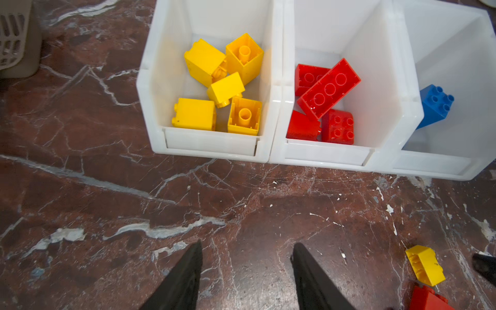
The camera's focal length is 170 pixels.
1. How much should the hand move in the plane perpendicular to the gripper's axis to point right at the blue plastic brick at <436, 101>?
23 cm right, 5 cm up
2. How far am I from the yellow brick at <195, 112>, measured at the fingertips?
14 cm
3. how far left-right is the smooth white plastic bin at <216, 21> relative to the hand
4 cm left
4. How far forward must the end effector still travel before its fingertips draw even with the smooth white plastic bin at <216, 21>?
21 cm
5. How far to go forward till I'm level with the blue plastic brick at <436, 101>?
15 cm
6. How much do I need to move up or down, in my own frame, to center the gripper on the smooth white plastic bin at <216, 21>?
13 cm up
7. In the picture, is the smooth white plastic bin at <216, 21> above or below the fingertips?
above
